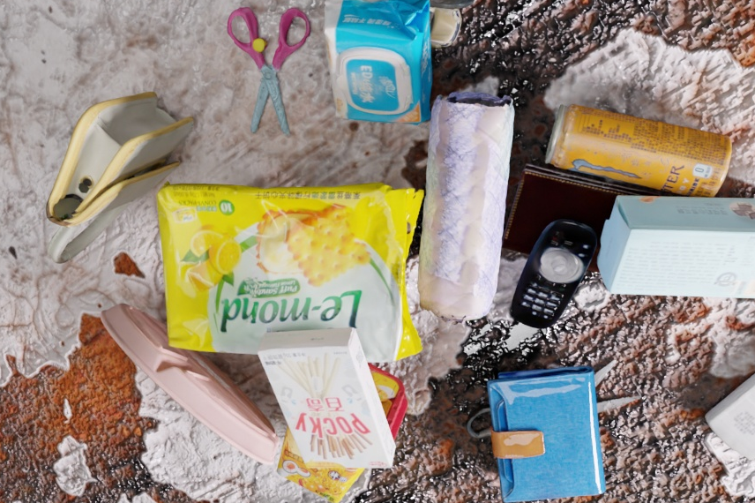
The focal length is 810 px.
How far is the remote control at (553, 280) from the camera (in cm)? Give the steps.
Edge pixels: (577, 221), (528, 326)
Actual size parallel to the image plane ≈ 11.0 cm
Size in pixels = √((577 - 528)² + (326 - 221)²) = 116 px
Distance from the camera = focal length × actual size / size in pixels = 810 × 11.0 / 116 = 76.8 cm
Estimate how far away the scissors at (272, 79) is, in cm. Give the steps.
Edge pixels: (289, 8), (287, 134)
Actual size parallel to the image plane ≈ 12.6 cm
Size in pixels = √((289 - 287)² + (134 - 8)²) = 126 px
Distance from the camera = focal length × actual size / size in pixels = 810 × 12.6 / 126 = 81.0 cm
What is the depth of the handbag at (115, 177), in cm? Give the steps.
Edge pixels: (48, 248), (194, 120)
Actual size parallel to the image plane ≈ 19.4 cm
Size in pixels = √((194 - 48)² + (248 - 120)²) = 194 px
Distance from the camera = focal length × actual size / size in pixels = 810 × 19.4 / 194 = 81.0 cm
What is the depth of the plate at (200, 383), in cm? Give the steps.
Edge pixels: (102, 310), (276, 458)
Actual size parallel to the image plane ≈ 23.1 cm
Size in pixels = √((276 - 102)² + (458 - 310)²) = 228 px
Distance from the camera = focal length × actual size / size in pixels = 810 × 23.1 / 228 = 82.1 cm
